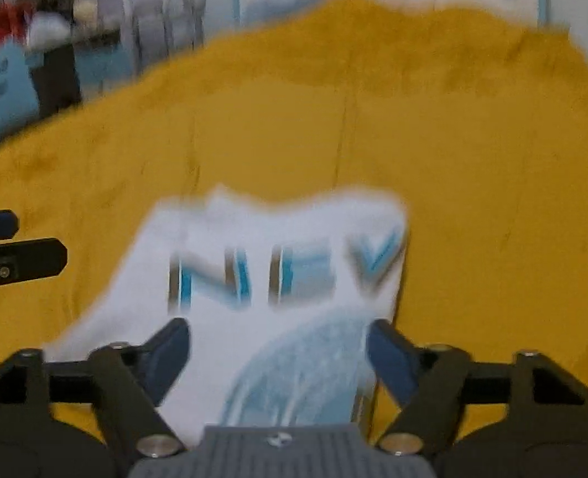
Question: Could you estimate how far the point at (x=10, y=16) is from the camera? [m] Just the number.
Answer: 1.929

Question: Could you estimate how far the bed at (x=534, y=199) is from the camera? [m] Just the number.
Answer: 0.464

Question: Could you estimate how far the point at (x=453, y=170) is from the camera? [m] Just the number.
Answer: 0.547

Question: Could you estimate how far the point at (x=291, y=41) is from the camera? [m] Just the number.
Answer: 1.349

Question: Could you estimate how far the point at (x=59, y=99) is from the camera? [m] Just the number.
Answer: 2.315

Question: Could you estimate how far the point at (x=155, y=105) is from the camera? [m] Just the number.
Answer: 1.009

